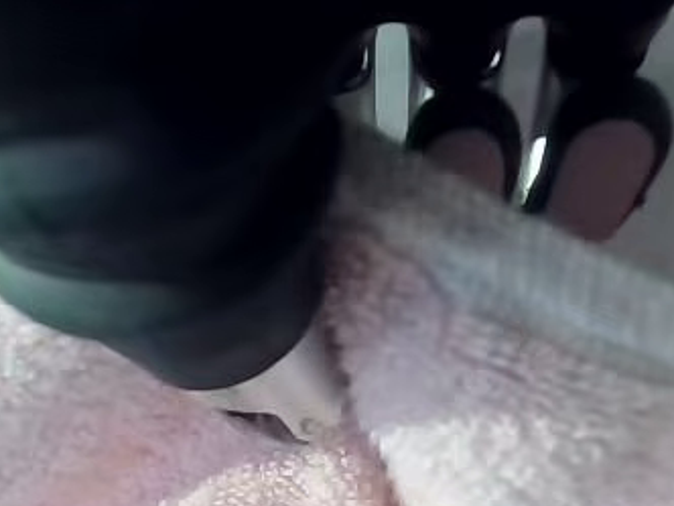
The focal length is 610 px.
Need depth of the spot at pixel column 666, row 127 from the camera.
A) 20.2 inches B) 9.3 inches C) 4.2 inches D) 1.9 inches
C

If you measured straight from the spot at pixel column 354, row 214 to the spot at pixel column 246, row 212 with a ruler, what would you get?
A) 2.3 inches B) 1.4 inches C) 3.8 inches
B

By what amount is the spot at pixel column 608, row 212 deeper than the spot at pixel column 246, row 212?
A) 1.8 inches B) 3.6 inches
A

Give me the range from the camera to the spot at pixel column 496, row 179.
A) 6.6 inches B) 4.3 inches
B

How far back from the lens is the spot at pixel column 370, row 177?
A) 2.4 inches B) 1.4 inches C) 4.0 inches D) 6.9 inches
C

